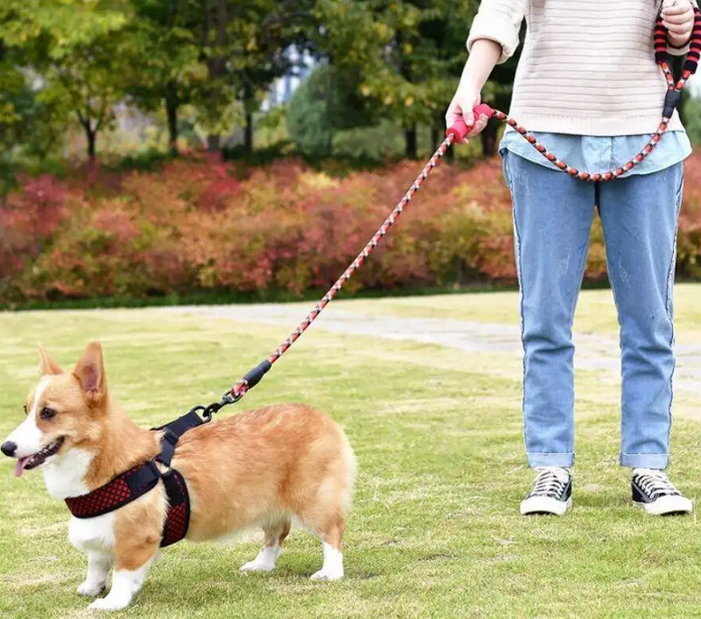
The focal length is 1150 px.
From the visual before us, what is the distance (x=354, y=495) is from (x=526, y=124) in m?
1.55

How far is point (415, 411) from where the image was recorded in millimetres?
6609

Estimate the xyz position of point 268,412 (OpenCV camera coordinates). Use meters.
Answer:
(-0.25, 0.32, 3.53)

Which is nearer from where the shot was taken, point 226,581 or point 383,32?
point 226,581

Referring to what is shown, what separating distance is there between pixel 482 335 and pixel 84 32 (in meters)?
12.1

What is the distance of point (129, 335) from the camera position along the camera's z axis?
11.6m

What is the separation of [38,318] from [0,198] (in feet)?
21.1

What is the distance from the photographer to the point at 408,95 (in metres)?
23.3

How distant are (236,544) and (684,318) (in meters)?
8.45

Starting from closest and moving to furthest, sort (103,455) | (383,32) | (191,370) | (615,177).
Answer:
1. (103,455)
2. (615,177)
3. (191,370)
4. (383,32)

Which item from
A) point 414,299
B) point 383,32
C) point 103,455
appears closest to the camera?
point 103,455

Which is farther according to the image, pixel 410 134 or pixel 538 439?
pixel 410 134

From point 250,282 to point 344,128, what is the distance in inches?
537

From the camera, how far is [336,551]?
3357mm

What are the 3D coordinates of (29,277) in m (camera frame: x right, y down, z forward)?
(-4.78, -0.47, 17.17)

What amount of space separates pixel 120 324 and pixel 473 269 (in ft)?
24.9

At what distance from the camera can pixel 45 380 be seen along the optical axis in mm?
3111

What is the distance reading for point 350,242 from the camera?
17.5 metres

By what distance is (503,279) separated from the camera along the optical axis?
18734 mm

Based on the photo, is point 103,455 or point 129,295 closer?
point 103,455

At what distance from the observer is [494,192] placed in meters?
19.8

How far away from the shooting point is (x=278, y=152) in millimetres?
25750

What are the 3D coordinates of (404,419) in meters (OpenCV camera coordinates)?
(0.30, 0.60, 6.37)
